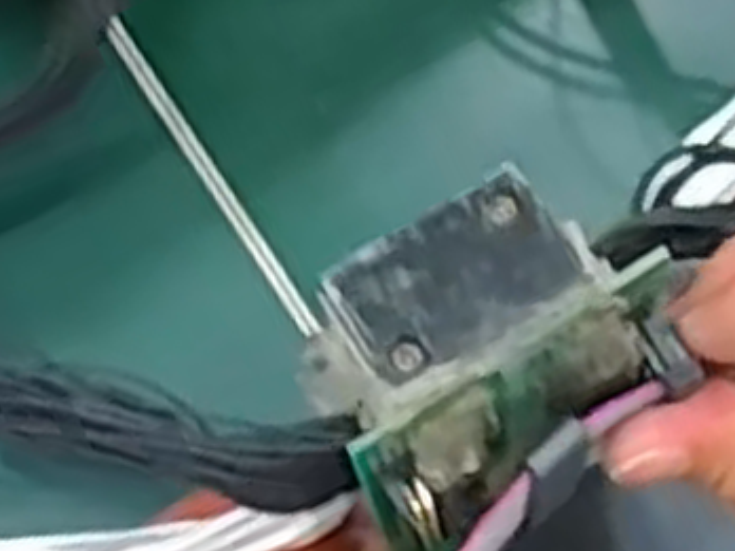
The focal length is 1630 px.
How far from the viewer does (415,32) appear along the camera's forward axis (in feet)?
1.251

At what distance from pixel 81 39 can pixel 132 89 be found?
1.29 inches

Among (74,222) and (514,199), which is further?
(74,222)

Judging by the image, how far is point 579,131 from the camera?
0.368 m

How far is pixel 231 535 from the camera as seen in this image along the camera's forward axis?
0.314 metres

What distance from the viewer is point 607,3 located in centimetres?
37.9

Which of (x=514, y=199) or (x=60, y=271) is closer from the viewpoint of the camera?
(x=514, y=199)

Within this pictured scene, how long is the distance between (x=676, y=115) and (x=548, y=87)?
0.099 ft

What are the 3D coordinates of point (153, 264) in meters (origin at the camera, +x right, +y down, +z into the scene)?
(-0.049, -0.002, 0.374)

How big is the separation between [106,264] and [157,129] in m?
0.033

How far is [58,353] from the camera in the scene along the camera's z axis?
362 mm

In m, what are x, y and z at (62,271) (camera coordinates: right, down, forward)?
(-0.068, -0.001, 0.366)

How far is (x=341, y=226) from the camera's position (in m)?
0.365

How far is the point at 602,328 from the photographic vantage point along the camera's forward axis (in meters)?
0.284

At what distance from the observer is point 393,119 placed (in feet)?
1.227

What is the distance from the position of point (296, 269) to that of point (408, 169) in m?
0.034

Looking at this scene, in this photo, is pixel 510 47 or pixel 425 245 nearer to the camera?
pixel 425 245

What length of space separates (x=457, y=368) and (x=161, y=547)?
0.259 ft

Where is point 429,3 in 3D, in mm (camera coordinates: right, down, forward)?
(15, -64, 383)

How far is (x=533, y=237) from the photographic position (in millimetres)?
275
